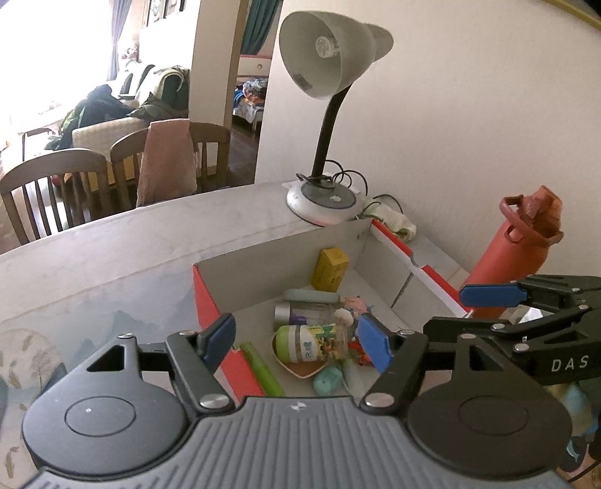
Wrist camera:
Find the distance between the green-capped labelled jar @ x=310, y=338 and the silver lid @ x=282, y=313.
5.6 cm

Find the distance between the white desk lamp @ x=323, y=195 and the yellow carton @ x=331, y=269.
26.2 cm

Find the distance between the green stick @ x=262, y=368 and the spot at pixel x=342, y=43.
38.3 cm

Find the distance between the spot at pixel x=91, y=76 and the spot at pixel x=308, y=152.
409.9 cm

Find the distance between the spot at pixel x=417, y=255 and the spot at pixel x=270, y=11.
486.4 cm

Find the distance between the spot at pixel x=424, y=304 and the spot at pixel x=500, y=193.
34.0 cm

